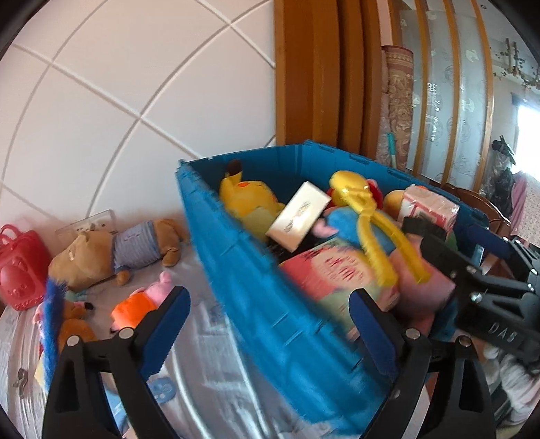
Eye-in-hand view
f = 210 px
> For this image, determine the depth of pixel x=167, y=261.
The range from the camera to pixel x=167, y=261 is 56.4 centimeters.
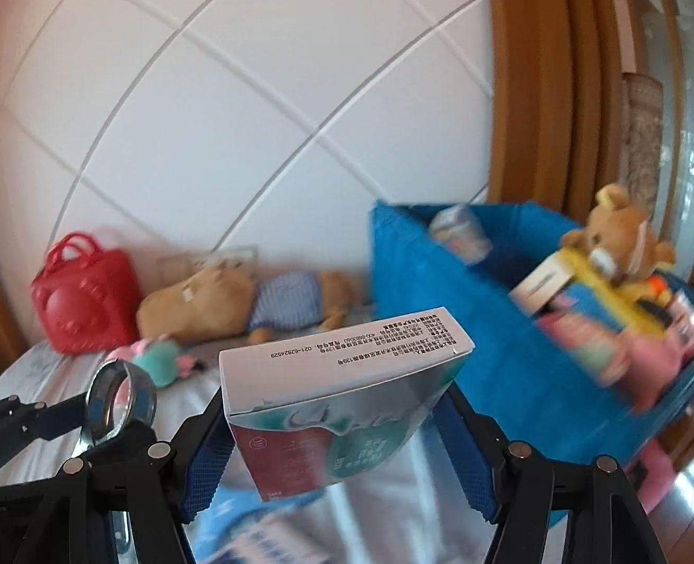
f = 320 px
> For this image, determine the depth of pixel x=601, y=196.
The range from the camera to pixel x=601, y=196 is 31.1 centimeters.
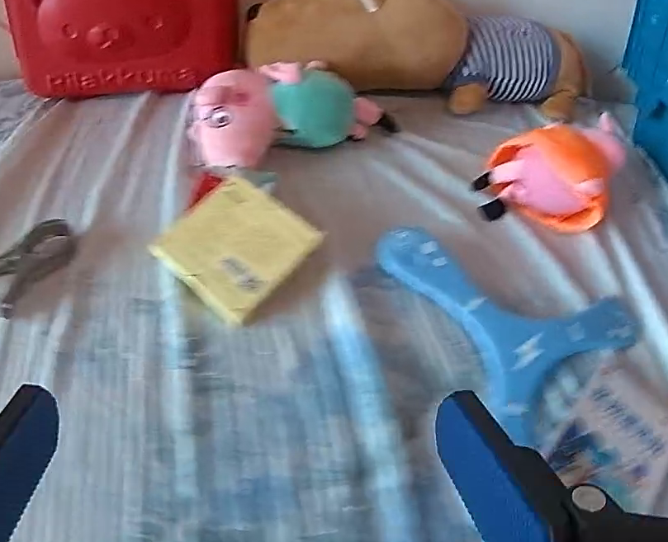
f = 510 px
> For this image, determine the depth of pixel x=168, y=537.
The range from the camera to pixel x=168, y=537 is 26.3 centimeters.
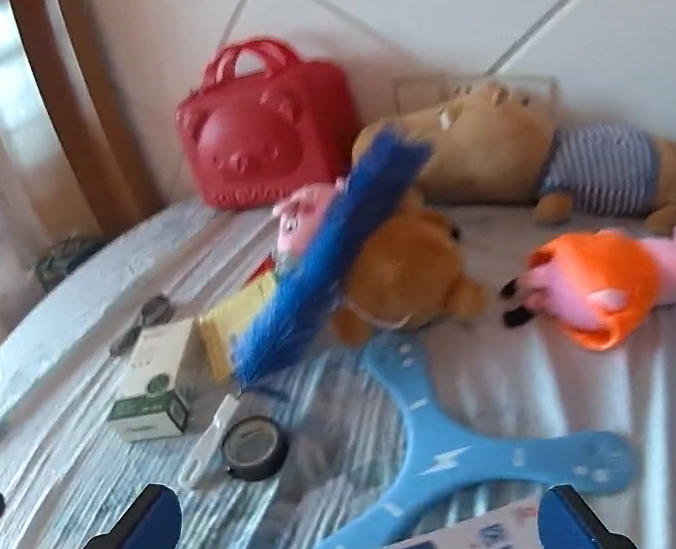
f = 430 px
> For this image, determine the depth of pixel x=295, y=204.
The range from the camera to pixel x=295, y=204 is 54.5 centimeters.
